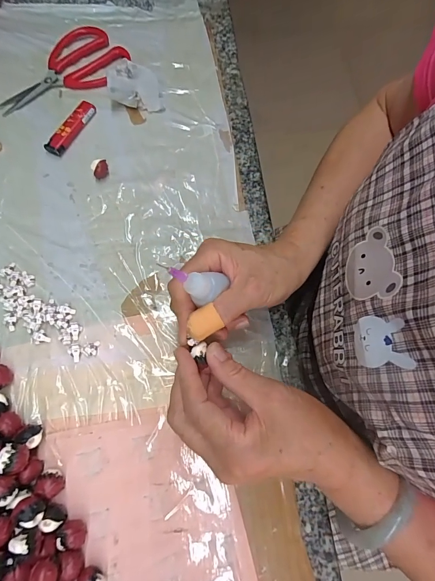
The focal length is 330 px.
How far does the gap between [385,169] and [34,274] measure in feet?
1.043

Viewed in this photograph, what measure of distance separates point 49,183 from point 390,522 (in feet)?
1.385

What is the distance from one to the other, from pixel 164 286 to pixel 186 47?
0.342 meters

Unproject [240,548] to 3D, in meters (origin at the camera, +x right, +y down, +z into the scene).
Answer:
(0.018, 0.198, 0.253)

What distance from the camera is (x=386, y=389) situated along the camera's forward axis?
0.196 metres

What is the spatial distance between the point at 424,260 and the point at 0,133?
0.442m

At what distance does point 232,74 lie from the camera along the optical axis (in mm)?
439

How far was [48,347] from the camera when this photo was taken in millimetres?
297

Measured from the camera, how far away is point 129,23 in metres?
0.460

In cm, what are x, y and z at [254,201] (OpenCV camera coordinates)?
(4.2, -10.0, 37.1)

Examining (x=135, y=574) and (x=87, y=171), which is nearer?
(x=135, y=574)

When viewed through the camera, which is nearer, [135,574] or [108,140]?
[135,574]

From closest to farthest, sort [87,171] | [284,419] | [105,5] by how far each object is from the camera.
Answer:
[284,419] < [87,171] < [105,5]

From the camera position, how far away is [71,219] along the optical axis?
345 millimetres

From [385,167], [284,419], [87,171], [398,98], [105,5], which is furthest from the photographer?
[105,5]

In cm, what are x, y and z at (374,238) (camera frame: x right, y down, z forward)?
(10.7, -3.5, 22.4)

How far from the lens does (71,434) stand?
0.275 metres

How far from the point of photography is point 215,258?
24.8 centimetres

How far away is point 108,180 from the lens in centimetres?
35.9

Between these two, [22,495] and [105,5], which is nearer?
[22,495]

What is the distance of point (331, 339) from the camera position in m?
0.246

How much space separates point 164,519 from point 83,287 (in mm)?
211

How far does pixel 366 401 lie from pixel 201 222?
23.0 cm
